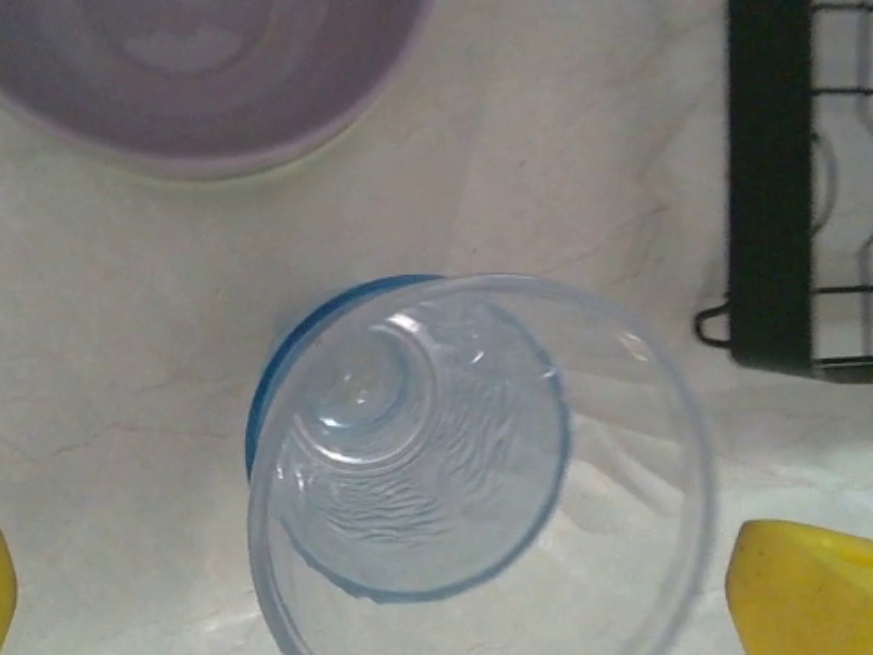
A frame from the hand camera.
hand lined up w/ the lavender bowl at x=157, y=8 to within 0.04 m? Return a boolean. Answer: False
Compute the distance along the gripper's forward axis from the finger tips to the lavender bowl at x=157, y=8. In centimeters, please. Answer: 20.3 cm
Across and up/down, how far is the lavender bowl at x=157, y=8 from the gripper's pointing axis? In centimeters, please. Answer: Left: 7.4 cm / up: 5.2 cm
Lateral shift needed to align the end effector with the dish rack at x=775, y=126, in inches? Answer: Right: 6.3 in
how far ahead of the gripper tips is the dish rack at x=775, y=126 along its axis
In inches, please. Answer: 8.2 in
